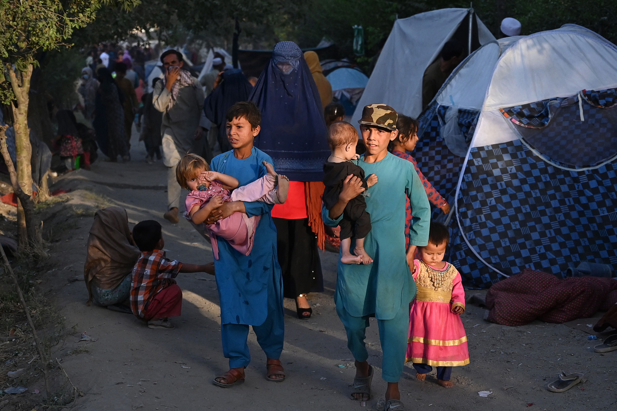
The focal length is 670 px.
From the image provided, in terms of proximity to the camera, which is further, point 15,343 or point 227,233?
point 15,343

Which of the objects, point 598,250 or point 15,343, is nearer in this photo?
point 15,343

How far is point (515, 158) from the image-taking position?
18.7 ft

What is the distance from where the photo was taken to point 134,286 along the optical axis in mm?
4552

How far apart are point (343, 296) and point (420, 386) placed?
0.83m

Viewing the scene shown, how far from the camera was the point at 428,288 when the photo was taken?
3.63 m

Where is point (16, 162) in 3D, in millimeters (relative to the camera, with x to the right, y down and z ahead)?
(-3872, -564, 8908)

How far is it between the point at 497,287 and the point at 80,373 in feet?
9.65

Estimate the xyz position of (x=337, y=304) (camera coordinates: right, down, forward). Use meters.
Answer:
(0.15, 0.50, 3.37)

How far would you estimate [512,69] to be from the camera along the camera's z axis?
19.3 ft

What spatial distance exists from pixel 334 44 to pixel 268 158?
12497 mm

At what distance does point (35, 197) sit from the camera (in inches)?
335

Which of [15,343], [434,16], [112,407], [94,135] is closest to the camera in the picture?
[112,407]

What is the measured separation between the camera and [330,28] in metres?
16.9

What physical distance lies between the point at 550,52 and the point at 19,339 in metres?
4.88

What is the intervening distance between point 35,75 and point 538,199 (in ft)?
25.4

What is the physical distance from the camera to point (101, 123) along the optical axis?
40.9 feet

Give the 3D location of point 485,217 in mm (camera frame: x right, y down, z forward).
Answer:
(1459, 95, 5512)

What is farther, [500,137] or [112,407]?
[500,137]

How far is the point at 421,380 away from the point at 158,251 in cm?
199

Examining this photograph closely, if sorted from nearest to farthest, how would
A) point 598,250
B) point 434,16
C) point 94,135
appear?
point 598,250, point 434,16, point 94,135

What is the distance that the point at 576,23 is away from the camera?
335 inches

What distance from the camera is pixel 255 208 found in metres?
3.54
